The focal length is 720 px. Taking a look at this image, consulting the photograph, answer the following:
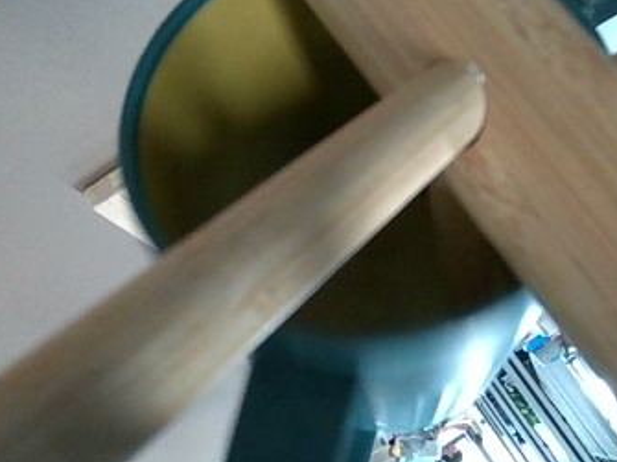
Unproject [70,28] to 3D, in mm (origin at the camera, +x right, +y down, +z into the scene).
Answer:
(-118, -101, 369)

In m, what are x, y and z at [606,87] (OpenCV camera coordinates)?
(0.033, -0.016, 0.077)

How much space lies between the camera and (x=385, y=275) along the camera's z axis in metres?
0.13

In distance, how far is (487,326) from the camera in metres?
0.12

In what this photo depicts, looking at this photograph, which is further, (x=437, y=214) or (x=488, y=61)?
(x=437, y=214)

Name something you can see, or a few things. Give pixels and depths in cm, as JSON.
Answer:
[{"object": "handle", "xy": [299, 404], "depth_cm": 12.8}, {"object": "thin peg", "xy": [105, 370], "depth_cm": 6.7}]

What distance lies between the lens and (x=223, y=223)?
0.07 metres

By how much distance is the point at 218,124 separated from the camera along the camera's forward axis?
13.3cm

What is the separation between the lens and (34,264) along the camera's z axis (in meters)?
0.53

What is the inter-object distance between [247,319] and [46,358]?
0.77 inches

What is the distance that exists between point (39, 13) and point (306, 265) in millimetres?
325

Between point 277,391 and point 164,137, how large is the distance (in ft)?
0.16

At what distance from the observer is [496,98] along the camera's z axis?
0.08 meters

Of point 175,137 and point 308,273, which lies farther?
point 175,137

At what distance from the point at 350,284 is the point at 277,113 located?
0.04 m

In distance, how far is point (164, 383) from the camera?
0.07 meters

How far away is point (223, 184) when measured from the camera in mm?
136

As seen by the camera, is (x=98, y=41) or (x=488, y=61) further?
(x=98, y=41)
